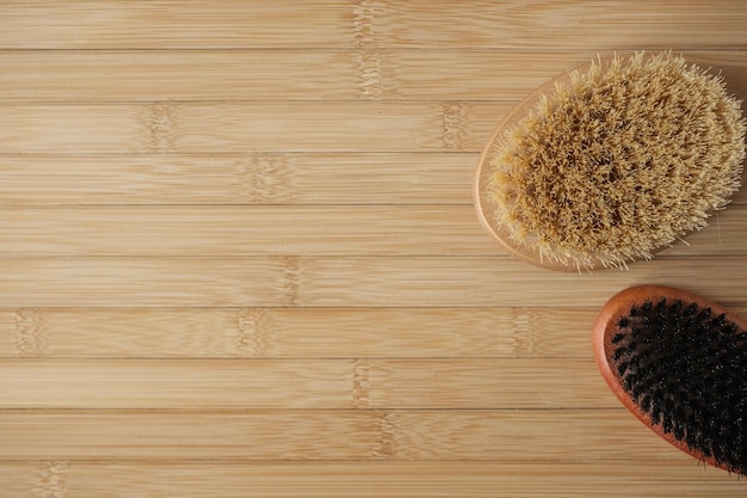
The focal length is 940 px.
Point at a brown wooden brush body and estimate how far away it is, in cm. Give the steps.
Position in the image: (519, 114)
Endpoints: (479, 216), (739, 66)
Apparent span = √((739 - 479)² + (216 - 66)²) = 300 px
Real span ≈ 12.8 cm
Distance = focal length · real span / apparent span = 940 · 12.8 / 300 = 40.1 cm
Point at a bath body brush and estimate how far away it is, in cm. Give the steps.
Position in the image: (613, 160)
Endpoints: (482, 220), (745, 96)
Apparent span = √((745 - 482)² + (220 - 96)²) = 291 px
Real span ≈ 11.9 cm
Distance = focal length · real span / apparent span = 940 · 11.9 / 291 = 38.4 cm
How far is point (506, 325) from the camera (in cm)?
42.0
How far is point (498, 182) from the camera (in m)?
0.389
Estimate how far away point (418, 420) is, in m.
0.420
